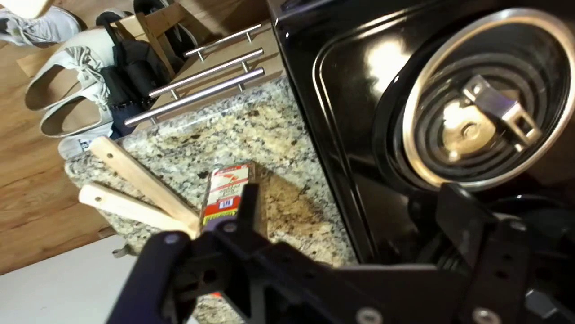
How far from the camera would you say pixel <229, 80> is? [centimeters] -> 41.8 cm
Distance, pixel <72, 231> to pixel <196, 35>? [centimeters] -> 102.8 cm
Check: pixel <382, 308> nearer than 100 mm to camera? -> yes
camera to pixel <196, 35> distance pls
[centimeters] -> 107.8 cm
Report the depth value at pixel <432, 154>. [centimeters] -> 33.2 cm
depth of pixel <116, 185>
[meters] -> 0.390 m
